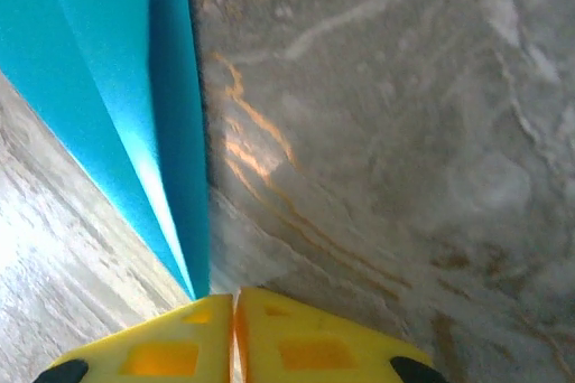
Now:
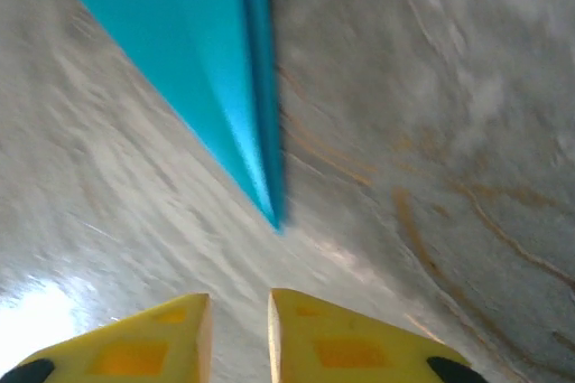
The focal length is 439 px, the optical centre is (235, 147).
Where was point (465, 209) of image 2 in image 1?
[535, 356]
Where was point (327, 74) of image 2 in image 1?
[344, 147]
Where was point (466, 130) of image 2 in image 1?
[557, 265]
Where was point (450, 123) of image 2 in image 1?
[532, 251]
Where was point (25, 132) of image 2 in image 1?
out of view
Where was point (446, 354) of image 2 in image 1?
on the gripper
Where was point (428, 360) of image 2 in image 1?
on the gripper
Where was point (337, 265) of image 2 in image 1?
hidden
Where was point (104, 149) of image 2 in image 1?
out of view
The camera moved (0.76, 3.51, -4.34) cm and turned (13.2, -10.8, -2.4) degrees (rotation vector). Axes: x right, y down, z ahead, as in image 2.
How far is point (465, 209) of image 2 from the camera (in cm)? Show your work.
Same point in image 1: (535, 356)
Lens distortion: small
Corrected for the turn = (535, 356) rotated by (-13.2, 10.8, 2.4) degrees = (736, 579)
Shift in y = 579 − 209 = 370 px
Pixels from centre = 579 − 147 = 432 px
Depth = (focal length × move down − pixels from centre × move ahead) ÷ shift = (439 × 3.51 − 432 × (-4.34)) ÷ 370 = (1540.89 − (-1874.88)) ÷ 370 = 3415.77 ÷ 370 = 9.2 cm
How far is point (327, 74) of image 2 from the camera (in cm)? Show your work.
Same point in image 1: (344, 147)
Lens distortion: small
Corrected for the turn = (344, 147) rotated by (-13.2, 10.8, 2.4) degrees = (440, 261)
Shift in y = 261 − 74 = 187 px
Pixels from centre = 261 − 147 = 114 px
Depth = (focal length × move down − pixels from centre × move ahead) ÷ shift = (439 × 3.51 − 114 × (-4.34)) ÷ 187 = (1540.89 − (-494.76)) ÷ 187 = 2035.65 ÷ 187 = 10.9 cm
